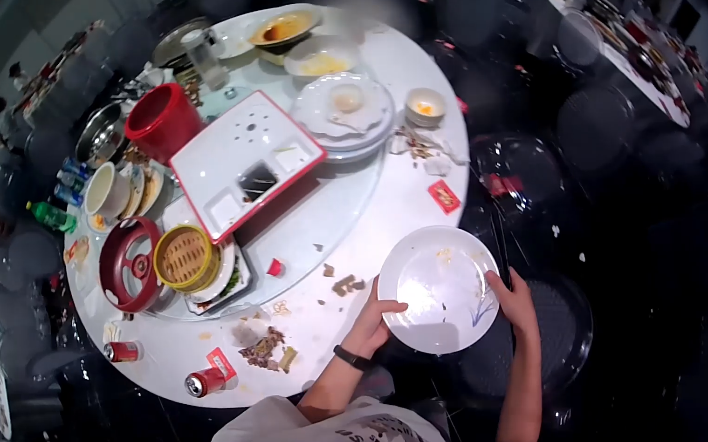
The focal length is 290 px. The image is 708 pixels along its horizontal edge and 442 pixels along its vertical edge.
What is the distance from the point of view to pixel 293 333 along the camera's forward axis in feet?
2.18

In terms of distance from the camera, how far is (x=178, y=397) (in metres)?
0.62

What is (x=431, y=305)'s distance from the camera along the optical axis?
438 mm

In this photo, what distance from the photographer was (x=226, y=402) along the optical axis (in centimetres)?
61.1

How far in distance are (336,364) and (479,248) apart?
0.31 meters

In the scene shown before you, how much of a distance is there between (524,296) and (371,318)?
0.825 ft

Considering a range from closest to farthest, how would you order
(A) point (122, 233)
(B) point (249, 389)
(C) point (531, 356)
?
(C) point (531, 356), (B) point (249, 389), (A) point (122, 233)

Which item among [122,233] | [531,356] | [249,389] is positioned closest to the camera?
[531,356]

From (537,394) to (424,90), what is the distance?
82.0 centimetres

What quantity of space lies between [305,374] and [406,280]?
0.41m

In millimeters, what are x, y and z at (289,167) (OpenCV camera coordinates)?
(-155, -130, 672)

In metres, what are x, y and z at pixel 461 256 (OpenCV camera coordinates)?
(0.183, 0.058, 0.458)

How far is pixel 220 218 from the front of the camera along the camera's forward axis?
2.077ft

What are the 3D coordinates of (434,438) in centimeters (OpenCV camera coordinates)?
(14.8, 38.4, 38.6)

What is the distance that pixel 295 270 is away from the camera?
28.01 inches

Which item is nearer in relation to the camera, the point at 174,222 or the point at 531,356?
the point at 531,356

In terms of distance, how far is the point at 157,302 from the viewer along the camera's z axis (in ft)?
2.22

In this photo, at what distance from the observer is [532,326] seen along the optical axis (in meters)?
0.36

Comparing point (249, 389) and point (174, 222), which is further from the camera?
point (174, 222)

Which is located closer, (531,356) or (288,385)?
(531,356)

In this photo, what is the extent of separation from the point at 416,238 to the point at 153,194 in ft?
2.67

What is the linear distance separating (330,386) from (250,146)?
601 millimetres

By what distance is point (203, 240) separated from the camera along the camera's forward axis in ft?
2.14
